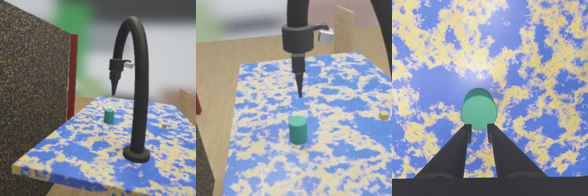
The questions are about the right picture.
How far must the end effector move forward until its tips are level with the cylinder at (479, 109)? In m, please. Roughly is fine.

Around 0.08m.

